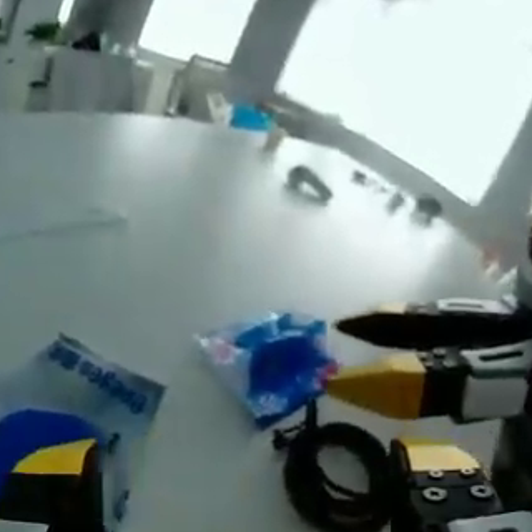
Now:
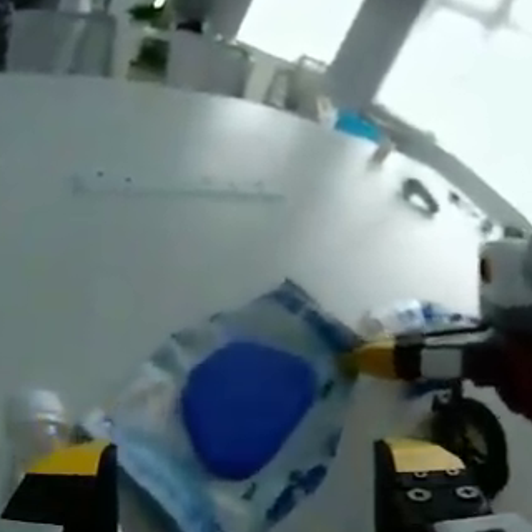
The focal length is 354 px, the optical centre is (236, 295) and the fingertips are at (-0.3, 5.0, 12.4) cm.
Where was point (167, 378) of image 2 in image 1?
out of view
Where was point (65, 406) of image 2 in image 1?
out of view
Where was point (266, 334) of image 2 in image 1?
[43, 398]
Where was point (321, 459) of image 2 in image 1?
[108, 522]
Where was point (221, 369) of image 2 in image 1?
[0, 442]
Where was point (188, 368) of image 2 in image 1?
out of view
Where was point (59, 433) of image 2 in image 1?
out of view
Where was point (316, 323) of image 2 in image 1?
[94, 375]
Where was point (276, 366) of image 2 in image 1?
[55, 429]
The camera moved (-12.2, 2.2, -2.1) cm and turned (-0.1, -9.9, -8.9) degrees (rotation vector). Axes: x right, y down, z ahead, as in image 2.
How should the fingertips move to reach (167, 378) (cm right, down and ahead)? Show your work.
Same point in image 1: out of view, so can't triangulate
Depth ≈ 21.4 cm
Right of the camera ≈ -4.4 cm
Down from the camera ≈ 5.1 cm
Offset = (right, down, depth) − fingertips = (-4.4, 5.1, 21.4) − (-0.3, 5.0, 12.4) = (-4.1, 0.1, 9.0) cm
Between the fingers? no
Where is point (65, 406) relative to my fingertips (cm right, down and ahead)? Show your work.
Same point in image 1: out of view, so can't triangulate
Depth ≈ 18.4 cm
Right of the camera ≈ -10.1 cm
Down from the camera ≈ 6.5 cm
Offset = (right, down, depth) − fingertips = (-10.1, 6.5, 18.4) − (-0.3, 5.0, 12.4) = (-9.8, 1.5, 6.0) cm
Between the fingers? no
